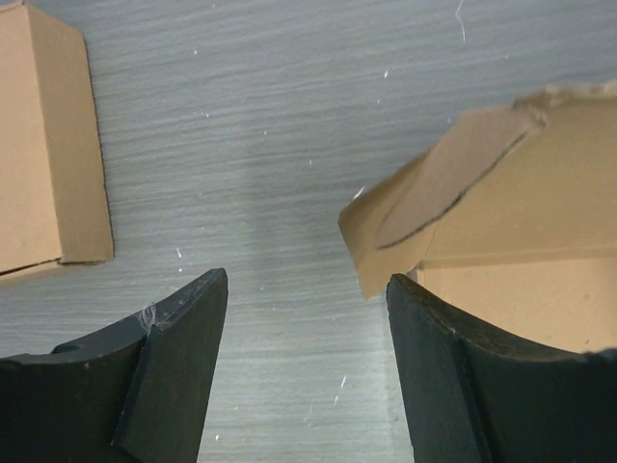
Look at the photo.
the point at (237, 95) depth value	15.3 inches
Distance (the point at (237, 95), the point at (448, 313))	13.7 inches
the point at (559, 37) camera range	13.6 inches
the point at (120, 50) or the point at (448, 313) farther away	the point at (120, 50)
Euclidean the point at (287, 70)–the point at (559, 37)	10.1 inches
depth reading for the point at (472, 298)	13.3 inches
